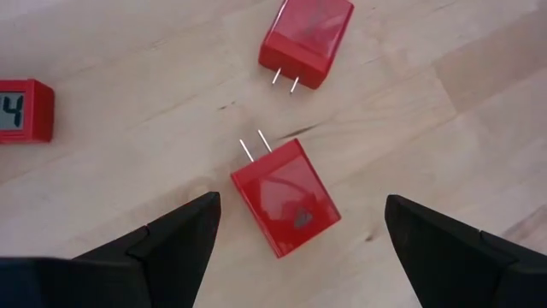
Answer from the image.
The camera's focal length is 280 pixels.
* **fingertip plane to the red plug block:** 1.8 inches.
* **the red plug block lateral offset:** Left 0.2 inches.
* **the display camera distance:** 6.1 inches.
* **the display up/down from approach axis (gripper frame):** Up 1.1 inches.
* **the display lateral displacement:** Left 6.0 inches.
